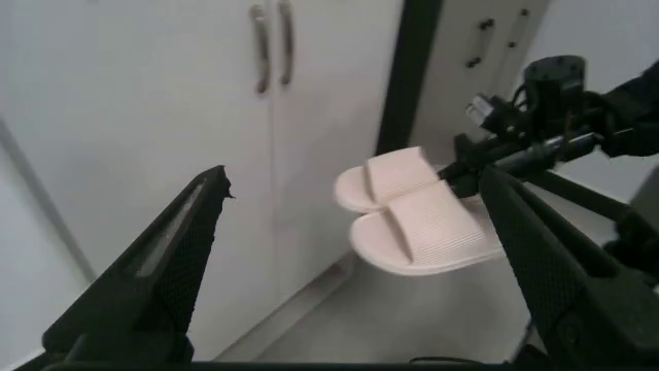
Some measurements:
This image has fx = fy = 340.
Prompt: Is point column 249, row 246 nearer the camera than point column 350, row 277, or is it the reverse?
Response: point column 249, row 246

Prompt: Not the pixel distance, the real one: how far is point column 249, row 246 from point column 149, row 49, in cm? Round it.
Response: 24 centimetres

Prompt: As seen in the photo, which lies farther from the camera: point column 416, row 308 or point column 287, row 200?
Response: point column 416, row 308

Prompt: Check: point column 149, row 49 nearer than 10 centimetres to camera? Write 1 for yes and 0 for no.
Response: 0

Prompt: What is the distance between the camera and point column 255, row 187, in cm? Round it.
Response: 36 centimetres

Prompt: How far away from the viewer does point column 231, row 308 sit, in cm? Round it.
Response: 44 centimetres

